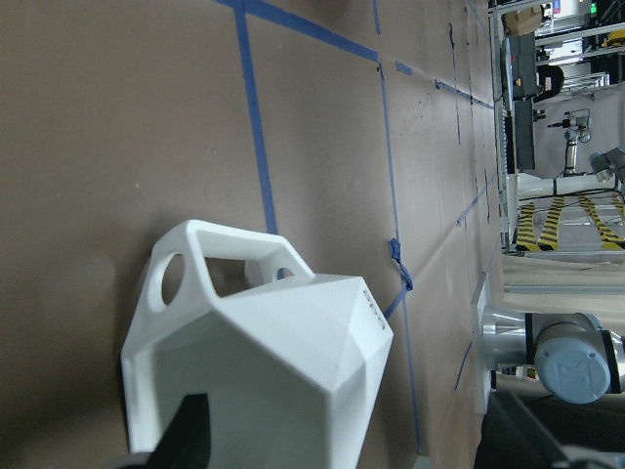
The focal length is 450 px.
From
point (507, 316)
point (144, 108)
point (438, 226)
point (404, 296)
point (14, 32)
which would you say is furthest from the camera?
point (507, 316)

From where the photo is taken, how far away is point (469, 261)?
0.949 meters

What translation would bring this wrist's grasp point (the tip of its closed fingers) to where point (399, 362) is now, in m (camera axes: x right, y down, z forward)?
(0.073, 0.074, 0.302)

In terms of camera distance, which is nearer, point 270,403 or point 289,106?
point 270,403

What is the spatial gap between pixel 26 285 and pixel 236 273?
99 millimetres

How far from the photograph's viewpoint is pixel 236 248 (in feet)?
0.645

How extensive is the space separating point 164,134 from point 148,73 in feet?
0.076

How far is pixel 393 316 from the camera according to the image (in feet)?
1.467

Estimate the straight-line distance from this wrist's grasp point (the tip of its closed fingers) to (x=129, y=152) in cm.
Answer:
11.8

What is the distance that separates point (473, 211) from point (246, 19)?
2.916 ft

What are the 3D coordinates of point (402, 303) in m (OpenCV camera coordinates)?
(0.091, 0.074, 0.478)

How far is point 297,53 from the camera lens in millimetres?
284

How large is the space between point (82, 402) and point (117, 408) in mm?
15

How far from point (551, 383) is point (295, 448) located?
86.1 centimetres

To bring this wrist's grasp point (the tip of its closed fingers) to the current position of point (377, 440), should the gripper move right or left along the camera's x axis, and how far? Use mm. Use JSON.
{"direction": "right", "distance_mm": 41}

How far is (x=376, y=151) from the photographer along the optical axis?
41.9cm

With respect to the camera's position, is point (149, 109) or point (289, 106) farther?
point (289, 106)

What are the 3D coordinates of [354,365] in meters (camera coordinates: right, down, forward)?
(0.012, 0.044, 0.150)

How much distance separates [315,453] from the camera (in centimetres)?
12.8

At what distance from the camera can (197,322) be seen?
0.455ft

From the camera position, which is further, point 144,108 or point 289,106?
point 289,106

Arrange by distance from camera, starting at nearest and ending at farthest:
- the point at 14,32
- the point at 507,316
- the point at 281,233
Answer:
the point at 14,32 → the point at 281,233 → the point at 507,316

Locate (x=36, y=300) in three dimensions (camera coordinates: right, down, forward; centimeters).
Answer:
(-8.1, 1.9, 13.1)

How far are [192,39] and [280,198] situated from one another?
96 millimetres

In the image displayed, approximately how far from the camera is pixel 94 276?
0.486ft

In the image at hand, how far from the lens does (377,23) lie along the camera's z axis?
43.6 centimetres

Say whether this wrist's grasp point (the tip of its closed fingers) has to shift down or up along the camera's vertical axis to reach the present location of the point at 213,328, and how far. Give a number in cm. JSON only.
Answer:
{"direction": "up", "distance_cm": 3.0}
